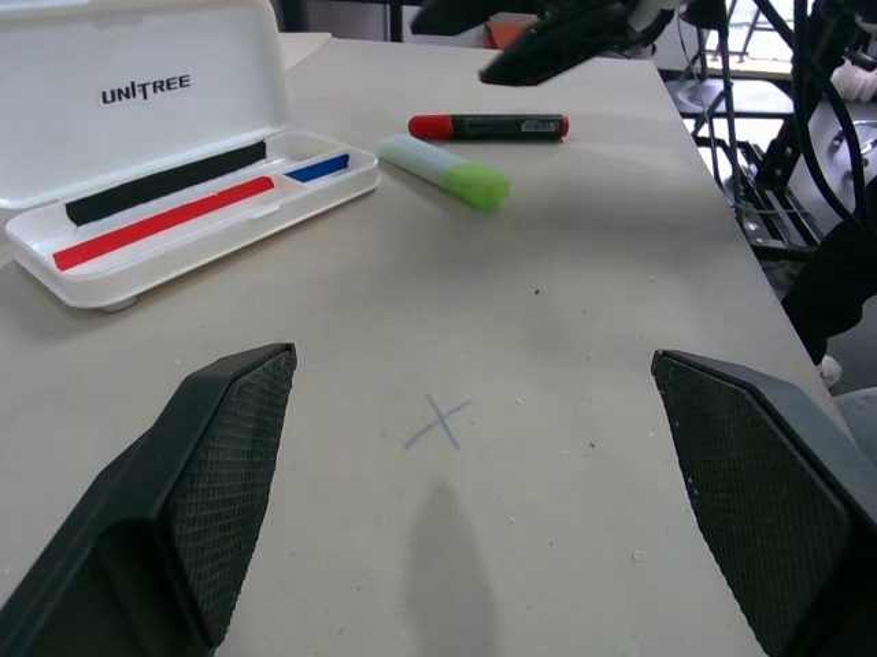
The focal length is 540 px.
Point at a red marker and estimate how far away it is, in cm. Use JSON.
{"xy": [488, 127], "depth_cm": 42.8}
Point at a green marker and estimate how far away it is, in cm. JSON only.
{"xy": [447, 170], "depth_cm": 34.2}
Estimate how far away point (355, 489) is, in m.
0.173
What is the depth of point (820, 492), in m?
0.061
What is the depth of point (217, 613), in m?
0.068
